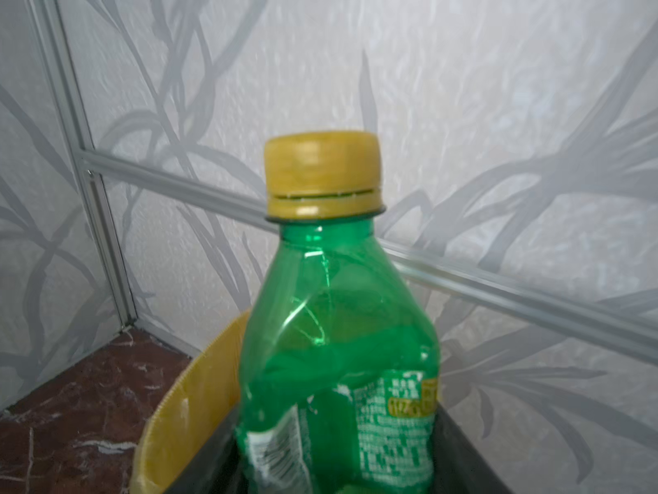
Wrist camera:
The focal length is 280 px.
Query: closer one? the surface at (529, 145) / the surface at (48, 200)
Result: the surface at (529, 145)
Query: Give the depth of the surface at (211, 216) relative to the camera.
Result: approx. 0.509 metres
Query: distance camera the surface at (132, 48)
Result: approx. 0.446 metres
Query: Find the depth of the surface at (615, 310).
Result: approx. 0.292 metres
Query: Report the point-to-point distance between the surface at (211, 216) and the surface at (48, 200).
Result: approx. 0.342 metres
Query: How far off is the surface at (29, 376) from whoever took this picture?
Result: approx. 0.603 metres
